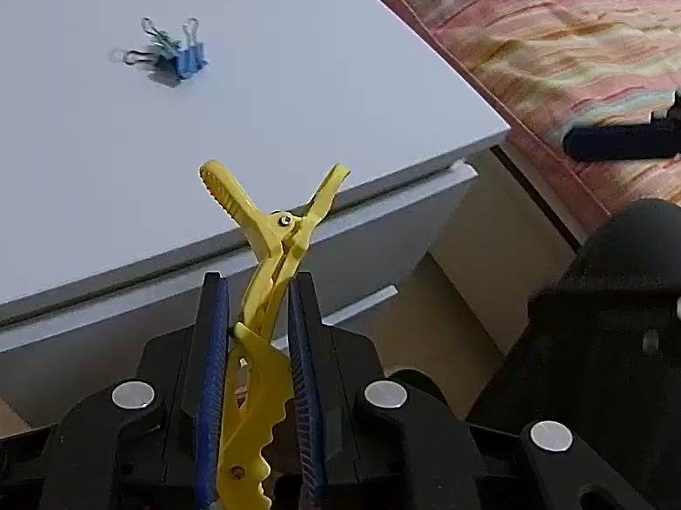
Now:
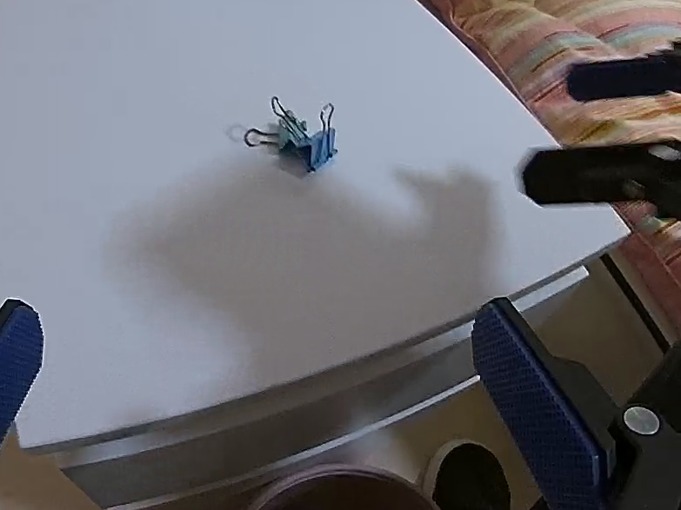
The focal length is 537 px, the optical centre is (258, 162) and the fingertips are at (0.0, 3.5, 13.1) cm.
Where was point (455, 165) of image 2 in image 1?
[331, 72]
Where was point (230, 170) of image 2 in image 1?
[112, 87]
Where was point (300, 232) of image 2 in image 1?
[169, 131]
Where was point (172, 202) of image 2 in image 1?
[57, 116]
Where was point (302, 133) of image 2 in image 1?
[174, 49]
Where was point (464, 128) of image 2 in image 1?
[339, 40]
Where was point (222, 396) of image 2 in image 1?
[90, 271]
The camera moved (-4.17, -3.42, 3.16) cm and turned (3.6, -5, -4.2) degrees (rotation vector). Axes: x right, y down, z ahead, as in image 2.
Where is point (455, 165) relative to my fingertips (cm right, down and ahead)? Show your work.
Same point in image 1: (331, 72)
Lens distortion: too large to triangulate
Depth ≈ 29.8 cm
Right of the camera ≈ 11.5 cm
Down from the camera ≈ 0.2 cm
From the fingertips = (right, down, depth) − fingertips = (11.5, 0.2, 29.8) − (0.0, 3.5, 13.1) = (11.5, -3.3, 16.7) cm
Is that point where the fingertips would close? no
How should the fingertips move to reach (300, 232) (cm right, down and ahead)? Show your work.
Same point in image 1: (169, 131)
Lens distortion: small
Corrected for the turn = (169, 131) rotated by (-3.6, 5, 4.2) degrees = (218, 160)
Shift in x = 218 − 300 = -82 px
Pixels from centre = 218 − 258 = -40 px
Depth = (focal length × move right − pixels from centre × move ahead) ÷ shift = (537 × (-4.17) − (-40) × 3.16) ÷ (-82) = (-2239.29 − (-126.4)) ÷ (-82) = -2112.89 ÷ (-82) = 25.8 cm
Right of the camera = (x − centre x) × depth ÷ focal length = (300 − 258) × 25.8 ÷ 537 = 2.0 cm
Down from the camera = (y − centre y) × depth ÷ focal length = (232 − 162) × 25.8 ÷ 537 = 3.4 cm
From the fingertips = (right, down, depth) − fingertips = (2.0, 3.4, 25.8) − (0.0, 3.5, 13.1) = (2.0, -0.1, 12.7) cm
Is that point where the fingertips would close? no
